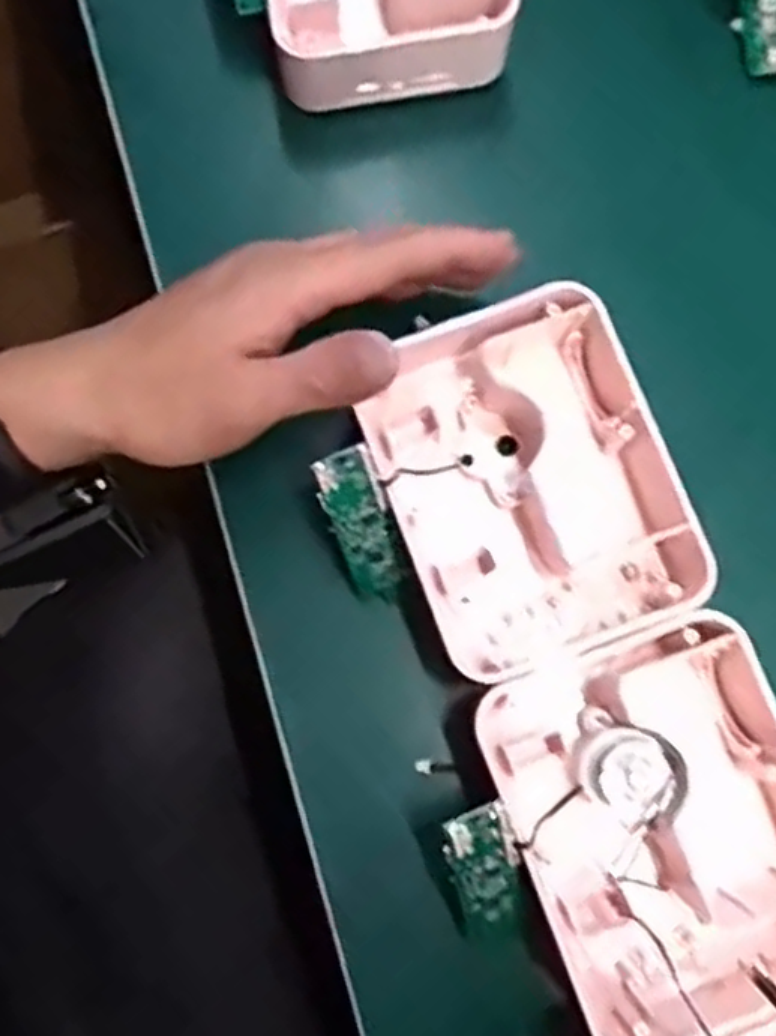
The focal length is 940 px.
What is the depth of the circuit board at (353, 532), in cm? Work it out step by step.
Opposite edges: (334, 452), (390, 601)
True span ≈ 5.9 cm
Apparent span = sqrt((390 - 334)^2 + (601 - 452)^2) = 159 px
Distance from the camera = focal length * true span / apparent span = 940 * 5.9 / 159 = 34.9 cm
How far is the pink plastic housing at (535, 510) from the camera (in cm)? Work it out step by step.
Opposite edges: (467, 313), (594, 647)
True span ≈ 13.4 cm
Apparent span = sqrt((594 - 467)^2 + (647 - 313)^2) = 357 px
Distance from the camera = focal length * true span / apparent span = 940 * 13.4 / 357 = 35.3 cm
